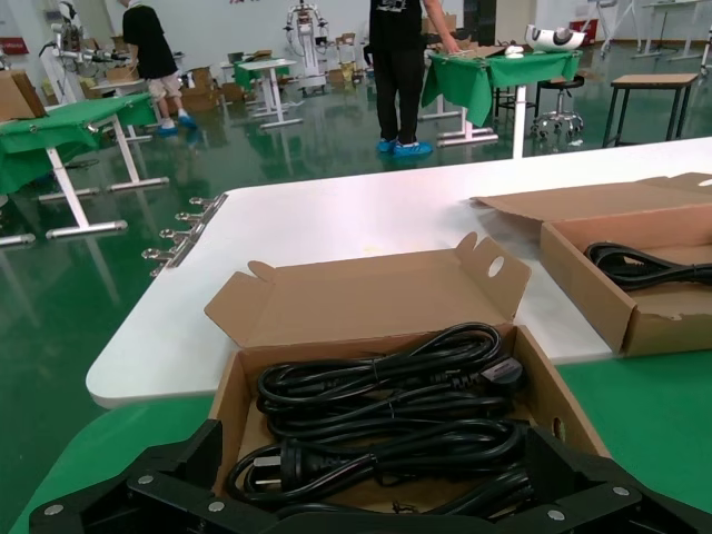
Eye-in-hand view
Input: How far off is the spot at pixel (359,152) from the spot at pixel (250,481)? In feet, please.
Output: 12.5
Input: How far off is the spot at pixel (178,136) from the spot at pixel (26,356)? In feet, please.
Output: 14.0
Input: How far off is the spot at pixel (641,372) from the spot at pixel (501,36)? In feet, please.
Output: 19.9
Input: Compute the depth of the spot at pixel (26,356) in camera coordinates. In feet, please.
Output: 6.0
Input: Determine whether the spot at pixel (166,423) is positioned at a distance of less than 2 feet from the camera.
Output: Yes.
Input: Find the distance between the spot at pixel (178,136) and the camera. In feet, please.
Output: 18.1
